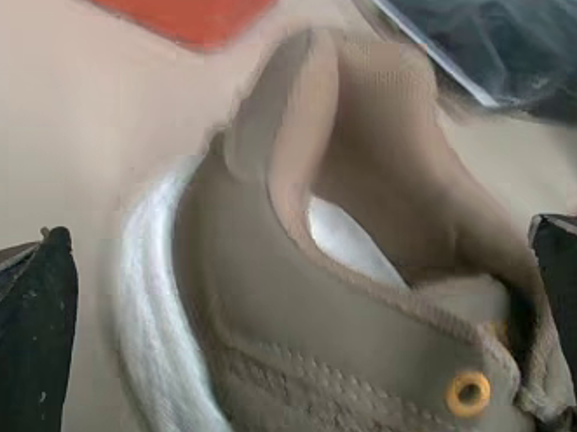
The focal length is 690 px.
Relative to the point at (25,309), how far back does the point at (494,281) sit? Roughly is fine.
about 0.07 meters
What's the length of the vector from the point at (368,101) to the point at (494,281)? Roughly is fine.
about 0.05 meters
What's the depth of the point at (227,420) in this frame? Roughly is fine.
about 0.15 meters
How far are the point at (250,406) and the point at (25,309) from each other? Roughly is fine.
about 0.07 meters
